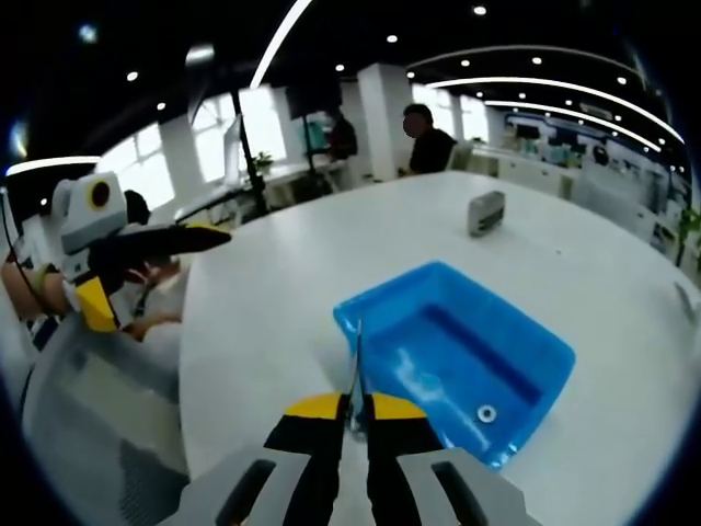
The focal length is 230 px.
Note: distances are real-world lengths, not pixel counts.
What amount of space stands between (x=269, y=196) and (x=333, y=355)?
8.997ft

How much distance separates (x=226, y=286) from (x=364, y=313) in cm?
27.1

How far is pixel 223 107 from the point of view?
2634mm

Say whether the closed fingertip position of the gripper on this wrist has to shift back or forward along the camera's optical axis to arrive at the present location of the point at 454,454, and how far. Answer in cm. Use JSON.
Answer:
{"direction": "back", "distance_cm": 7.6}

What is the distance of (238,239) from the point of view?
54.7 cm

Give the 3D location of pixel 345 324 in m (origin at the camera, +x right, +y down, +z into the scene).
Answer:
(-0.006, 0.035, 0.177)

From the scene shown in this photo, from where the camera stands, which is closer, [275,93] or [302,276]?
[302,276]

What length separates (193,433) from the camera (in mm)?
142

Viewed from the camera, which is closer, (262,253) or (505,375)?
(505,375)

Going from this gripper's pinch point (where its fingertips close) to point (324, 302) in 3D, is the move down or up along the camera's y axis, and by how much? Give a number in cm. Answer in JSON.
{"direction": "up", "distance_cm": 3.3}

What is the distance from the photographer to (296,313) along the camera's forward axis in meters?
0.274

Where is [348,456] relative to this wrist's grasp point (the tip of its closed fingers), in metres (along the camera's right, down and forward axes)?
(-0.008, 0.065, 0.007)

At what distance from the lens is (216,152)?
9.696 feet

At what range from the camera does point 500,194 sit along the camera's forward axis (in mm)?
373

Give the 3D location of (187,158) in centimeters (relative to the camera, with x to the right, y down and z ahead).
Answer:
(-275.6, -201.9, 273.9)

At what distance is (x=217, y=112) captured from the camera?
2.619 meters

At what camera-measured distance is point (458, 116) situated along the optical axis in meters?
4.219

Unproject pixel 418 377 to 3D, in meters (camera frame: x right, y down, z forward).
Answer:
(0.055, 0.083, 0.179)

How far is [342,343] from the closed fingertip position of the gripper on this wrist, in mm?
102

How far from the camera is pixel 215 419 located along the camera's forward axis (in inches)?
6.23

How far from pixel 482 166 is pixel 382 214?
3063 millimetres

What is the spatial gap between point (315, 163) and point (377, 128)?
75.56 inches

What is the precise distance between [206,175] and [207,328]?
13.177 ft

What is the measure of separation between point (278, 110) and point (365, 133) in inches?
67.43

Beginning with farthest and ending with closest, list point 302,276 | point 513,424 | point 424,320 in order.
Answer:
point 302,276 > point 424,320 > point 513,424

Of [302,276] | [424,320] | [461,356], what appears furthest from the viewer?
[302,276]

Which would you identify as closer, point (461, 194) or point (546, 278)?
point (546, 278)
